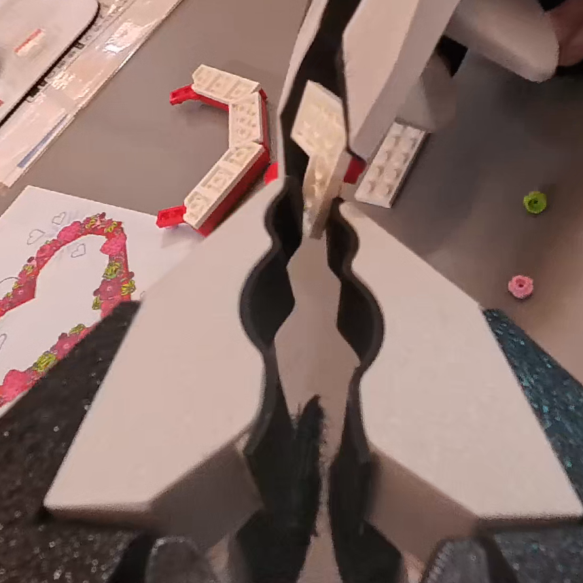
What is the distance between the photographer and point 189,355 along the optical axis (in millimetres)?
86

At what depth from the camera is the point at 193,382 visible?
8.2cm

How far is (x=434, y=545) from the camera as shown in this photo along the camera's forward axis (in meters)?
0.07

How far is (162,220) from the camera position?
255mm

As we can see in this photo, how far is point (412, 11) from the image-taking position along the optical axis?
11.2 cm

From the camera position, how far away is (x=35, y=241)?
296 millimetres

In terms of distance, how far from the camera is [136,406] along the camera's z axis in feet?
0.26

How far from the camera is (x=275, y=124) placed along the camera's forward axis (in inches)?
10.47
